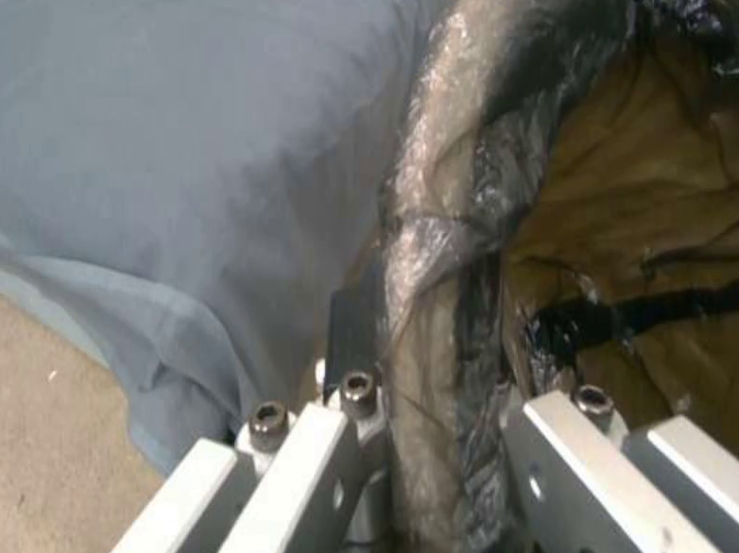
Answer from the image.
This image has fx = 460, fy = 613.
(1) In the actual world, the point at x=208, y=252 is how far from the point at x=113, y=186? Reply in plain English.
Solution: The straight-line distance between the point at x=208, y=252 and the point at x=113, y=186 is 8.0 centimeters.
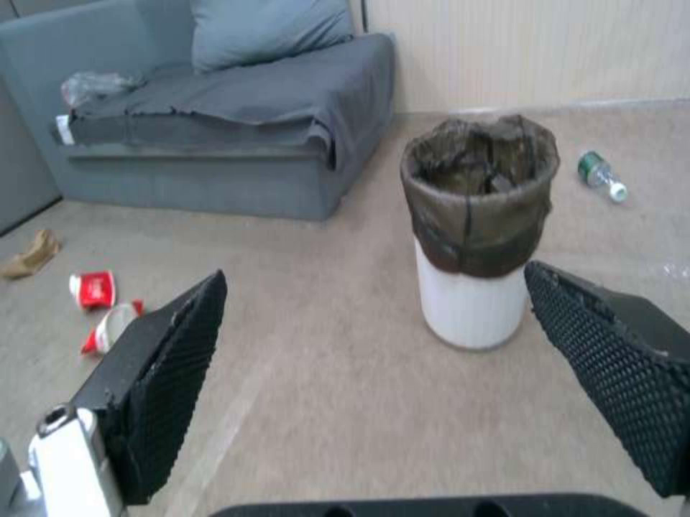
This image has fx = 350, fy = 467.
(2) In the actual world, the point at x=138, y=162 is how far from the point at x=187, y=255? Reply in plain English.
Solution: The straight-line distance between the point at x=138, y=162 and the point at x=187, y=255 is 47.2 centimeters.
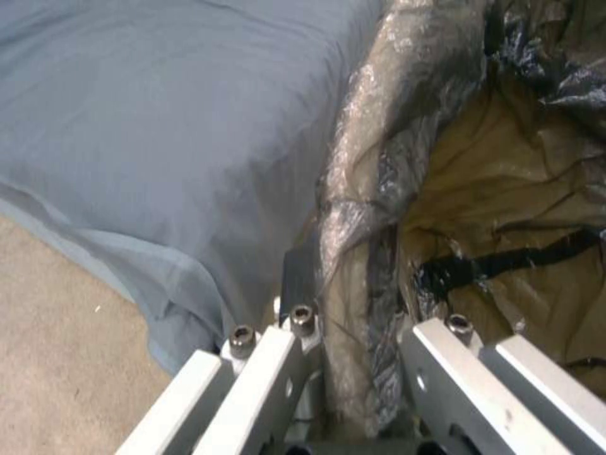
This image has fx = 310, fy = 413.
(3) In the actual world, the point at x=48, y=200 is how far from the point at x=303, y=127? Reply in plain English.
Solution: The straight-line distance between the point at x=48, y=200 and the point at x=303, y=127 is 28.5 centimeters.
